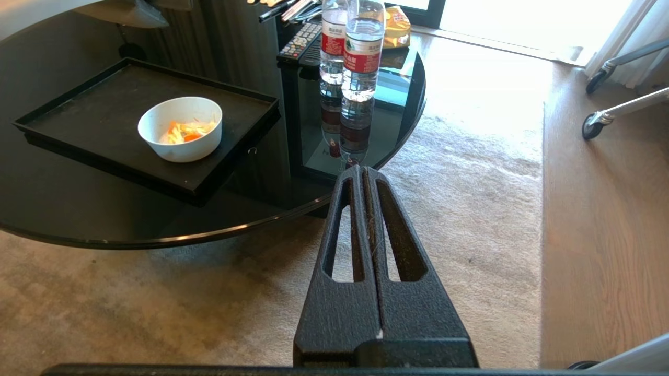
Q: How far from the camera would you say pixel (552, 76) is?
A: Its depth is about 1578 mm.
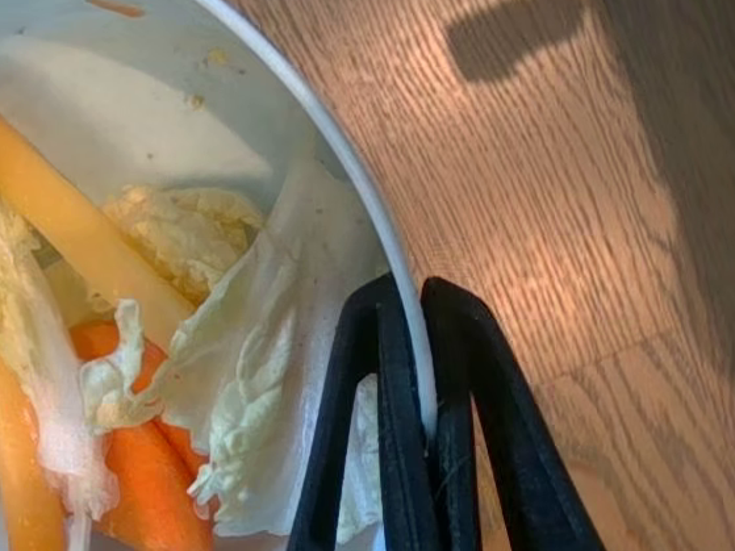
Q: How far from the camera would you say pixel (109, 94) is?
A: Its depth is about 149 mm.
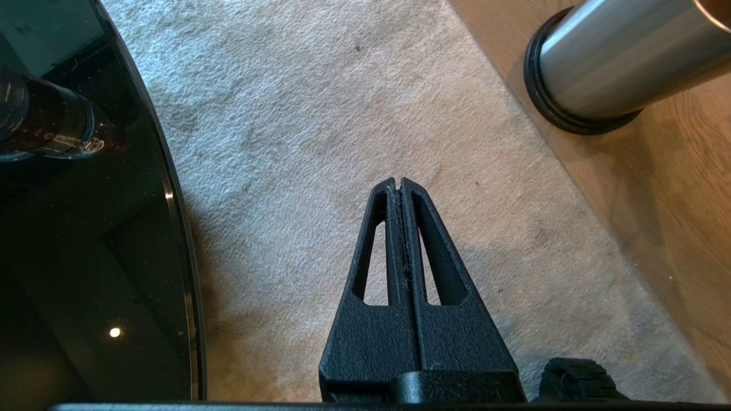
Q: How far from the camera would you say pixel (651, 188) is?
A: Its depth is about 662 mm.
